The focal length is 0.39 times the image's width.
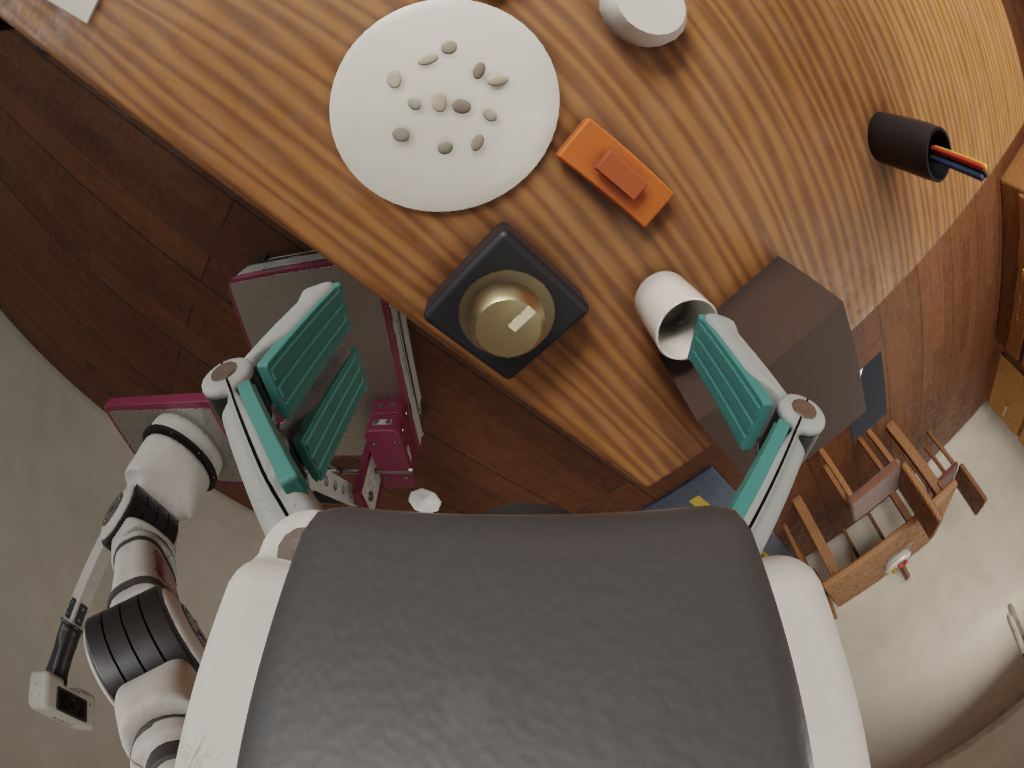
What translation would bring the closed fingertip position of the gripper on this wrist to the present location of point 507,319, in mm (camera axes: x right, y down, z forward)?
(-9, -53, 293)

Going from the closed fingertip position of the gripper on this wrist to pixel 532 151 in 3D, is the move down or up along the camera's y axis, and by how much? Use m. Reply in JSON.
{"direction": "up", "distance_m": 0.243}

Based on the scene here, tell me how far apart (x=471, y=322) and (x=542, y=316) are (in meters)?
0.079

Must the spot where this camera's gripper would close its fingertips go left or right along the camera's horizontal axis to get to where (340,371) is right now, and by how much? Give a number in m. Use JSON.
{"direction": "left", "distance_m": 0.062}

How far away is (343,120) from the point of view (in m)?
0.346

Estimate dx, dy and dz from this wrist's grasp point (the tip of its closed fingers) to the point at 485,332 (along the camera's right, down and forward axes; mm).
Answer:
(-33, -40, 302)

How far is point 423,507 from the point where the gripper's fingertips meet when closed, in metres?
0.108

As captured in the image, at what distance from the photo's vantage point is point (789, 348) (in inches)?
15.70

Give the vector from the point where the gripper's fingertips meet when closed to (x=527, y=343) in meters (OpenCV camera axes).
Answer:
(0.014, -0.029, 0.314)

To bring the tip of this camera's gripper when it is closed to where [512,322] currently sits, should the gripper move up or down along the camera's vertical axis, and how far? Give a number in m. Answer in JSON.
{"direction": "up", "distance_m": 0.050}

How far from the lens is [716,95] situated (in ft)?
1.132

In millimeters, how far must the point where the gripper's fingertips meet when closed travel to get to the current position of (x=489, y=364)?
377

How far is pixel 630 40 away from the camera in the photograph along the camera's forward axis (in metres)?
0.303

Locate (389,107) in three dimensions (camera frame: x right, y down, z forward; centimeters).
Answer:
(-13.4, -30.3, 34.4)

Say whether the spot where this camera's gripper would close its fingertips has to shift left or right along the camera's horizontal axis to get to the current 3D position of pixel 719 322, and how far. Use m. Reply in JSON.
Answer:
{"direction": "right", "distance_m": 0.064}

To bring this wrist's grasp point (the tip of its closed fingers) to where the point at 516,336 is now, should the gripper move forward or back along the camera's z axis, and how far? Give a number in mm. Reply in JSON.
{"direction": "forward", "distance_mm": 307}

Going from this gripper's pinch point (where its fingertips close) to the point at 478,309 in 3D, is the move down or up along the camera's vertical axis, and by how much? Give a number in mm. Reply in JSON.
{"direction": "up", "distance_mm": 64}

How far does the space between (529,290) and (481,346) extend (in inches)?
3.30

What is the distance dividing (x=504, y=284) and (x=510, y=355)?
8.2 centimetres

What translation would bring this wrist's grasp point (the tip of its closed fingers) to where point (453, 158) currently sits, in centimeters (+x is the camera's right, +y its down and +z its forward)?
(-6.9, -23.4, 25.6)
